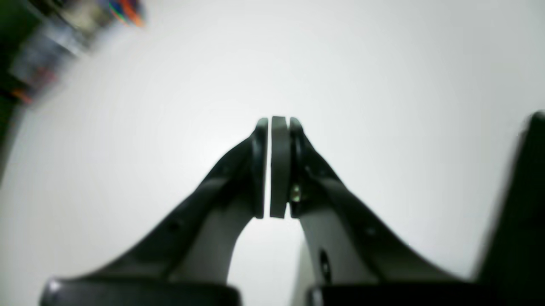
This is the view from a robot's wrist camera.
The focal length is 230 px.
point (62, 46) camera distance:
20.2 inches.
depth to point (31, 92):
20.3 inches.
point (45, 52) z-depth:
20.1 inches.
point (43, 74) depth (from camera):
20.1 inches.
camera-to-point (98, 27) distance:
19.1 inches.
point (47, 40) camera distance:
20.2 inches.
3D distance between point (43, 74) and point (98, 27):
6.8 inches.
